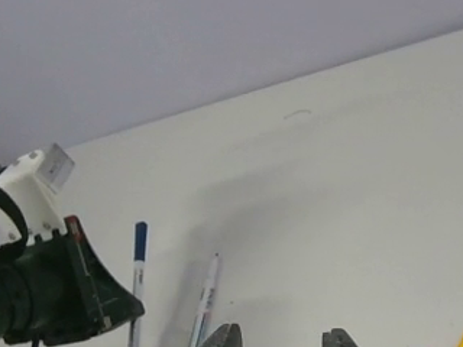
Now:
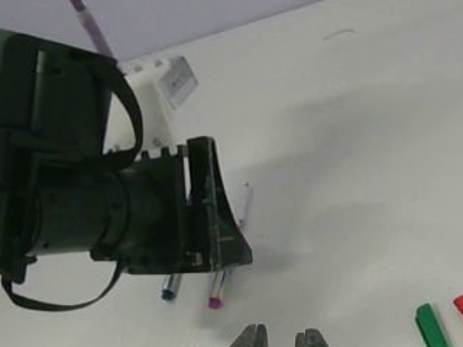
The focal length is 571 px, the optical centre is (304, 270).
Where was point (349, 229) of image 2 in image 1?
[313, 294]
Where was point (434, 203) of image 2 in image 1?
[389, 267]
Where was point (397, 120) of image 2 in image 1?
[352, 192]
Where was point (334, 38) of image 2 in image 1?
[292, 117]
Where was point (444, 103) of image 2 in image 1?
[394, 176]
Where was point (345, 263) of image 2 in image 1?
[310, 326]
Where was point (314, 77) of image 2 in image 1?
[275, 153]
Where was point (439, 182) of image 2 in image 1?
[392, 249]
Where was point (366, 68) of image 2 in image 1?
[322, 145]
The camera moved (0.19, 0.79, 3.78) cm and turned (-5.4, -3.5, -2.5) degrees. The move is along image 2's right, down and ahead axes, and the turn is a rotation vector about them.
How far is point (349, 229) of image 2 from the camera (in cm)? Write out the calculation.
Same point in image 1: (313, 294)
Lens distortion: small
With the camera's turn undone = (313, 294) rotated by (5.4, 3.5, 2.5) degrees = (348, 241)
Shift in y = 241 - 229 = 12 px
Pixels from centre = 241 - 270 = -29 px
Depth = (focal length * move down - pixels from centre * move ahead) / shift = (571 * 0.79 - (-29) * 3.78) / 12 = (451.09 - (-109.62)) / 12 = 560.71 / 12 = 46.7 cm
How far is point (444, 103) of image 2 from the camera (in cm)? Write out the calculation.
Same point in image 1: (394, 176)
Lens distortion: small
With the camera's turn undone = (394, 176) rotated by (5.4, 3.5, 2.5) degrees = (438, 123)
Shift in y = 123 - 103 = 20 px
Pixels from centre = 123 - 270 = -147 px
Depth = (focal length * move down - pixels from centre * move ahead) / shift = (571 * 0.79 - (-147) * 3.78) / 20 = (451.09 - (-555.66)) / 20 = 1006.75 / 20 = 50.3 cm
